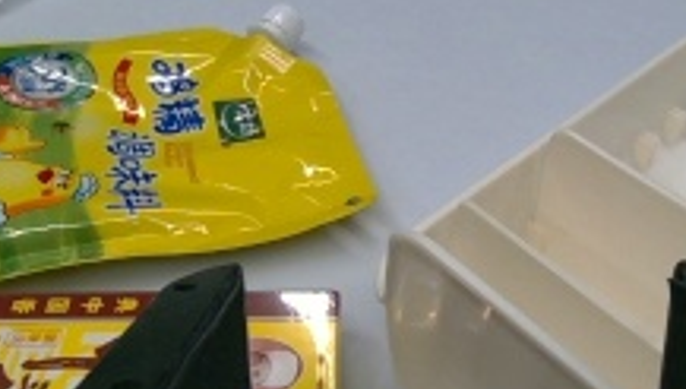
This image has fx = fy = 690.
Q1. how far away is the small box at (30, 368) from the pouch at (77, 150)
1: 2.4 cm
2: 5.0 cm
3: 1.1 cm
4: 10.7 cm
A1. 4: 10.7 cm

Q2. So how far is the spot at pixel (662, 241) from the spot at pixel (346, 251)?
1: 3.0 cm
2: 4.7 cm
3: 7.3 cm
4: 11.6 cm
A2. 4: 11.6 cm

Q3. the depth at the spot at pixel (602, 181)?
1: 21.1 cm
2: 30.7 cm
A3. 1: 21.1 cm

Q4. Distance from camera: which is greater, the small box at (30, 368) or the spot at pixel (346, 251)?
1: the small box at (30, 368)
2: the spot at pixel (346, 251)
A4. 2: the spot at pixel (346, 251)

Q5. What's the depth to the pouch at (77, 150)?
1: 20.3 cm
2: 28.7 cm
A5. 2: 28.7 cm

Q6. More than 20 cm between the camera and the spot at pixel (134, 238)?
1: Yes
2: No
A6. 1: Yes

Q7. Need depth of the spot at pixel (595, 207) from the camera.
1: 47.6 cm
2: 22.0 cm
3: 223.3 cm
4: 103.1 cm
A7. 2: 22.0 cm

